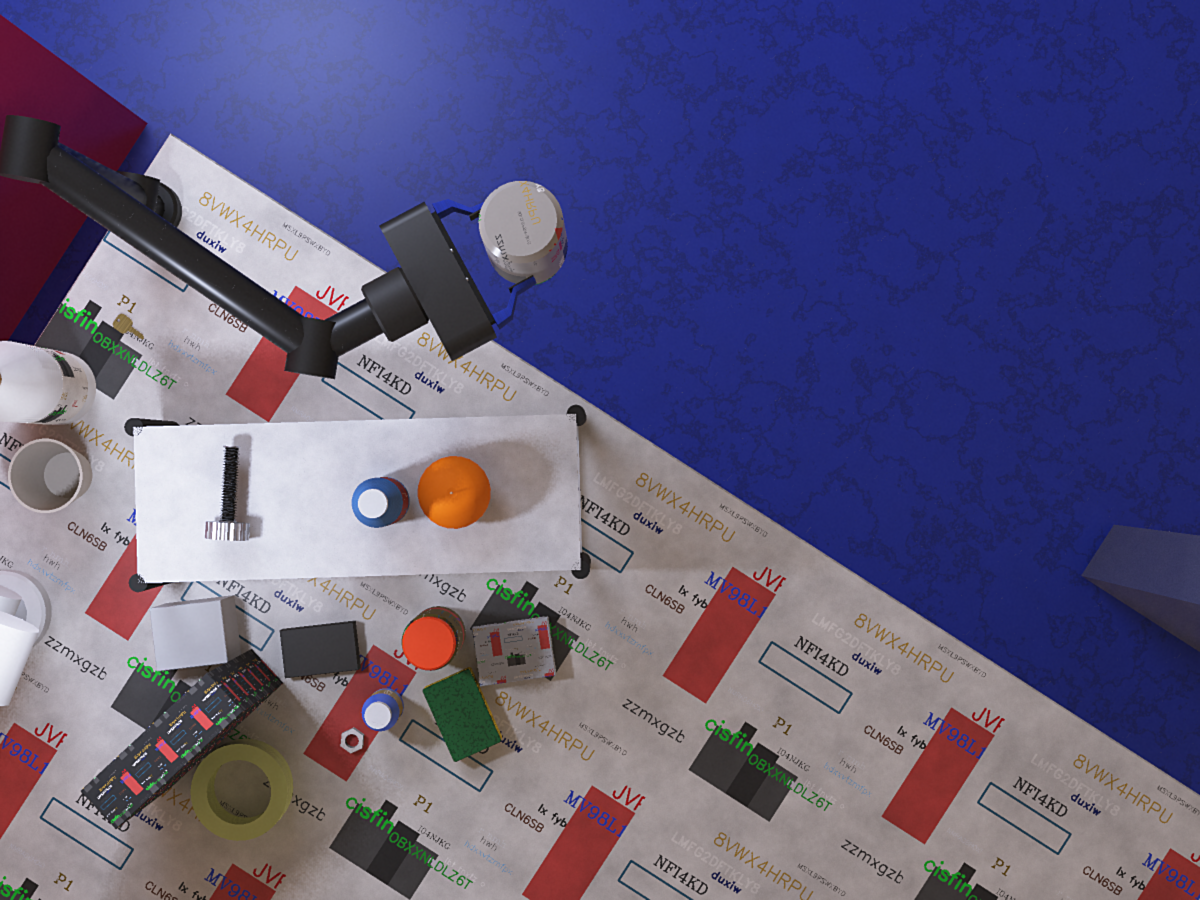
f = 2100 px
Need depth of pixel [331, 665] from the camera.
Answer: About 2.50 m
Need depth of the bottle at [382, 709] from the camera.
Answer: About 2.43 m
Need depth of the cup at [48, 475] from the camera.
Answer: About 2.52 m
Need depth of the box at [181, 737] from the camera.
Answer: About 2.23 m
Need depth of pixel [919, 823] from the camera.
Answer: About 2.52 m
